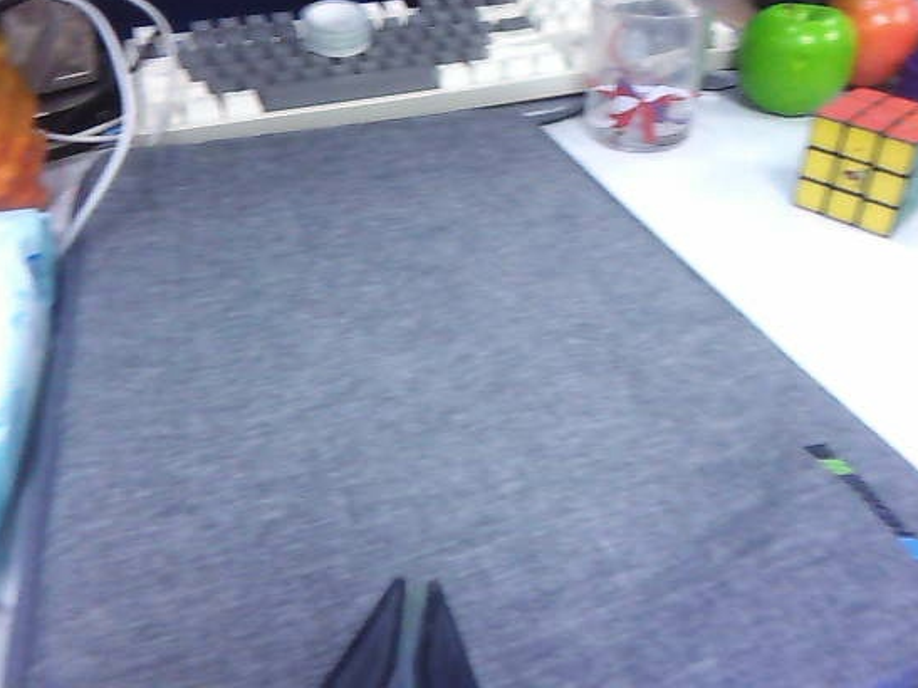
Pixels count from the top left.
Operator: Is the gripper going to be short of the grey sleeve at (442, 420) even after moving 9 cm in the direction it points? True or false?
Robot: True
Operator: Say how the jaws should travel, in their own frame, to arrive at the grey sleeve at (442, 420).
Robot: Left 0.9 cm, down 9.5 cm, forward 15.1 cm
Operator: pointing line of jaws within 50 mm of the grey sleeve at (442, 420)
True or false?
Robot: False
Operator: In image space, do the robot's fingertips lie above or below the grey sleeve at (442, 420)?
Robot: Below
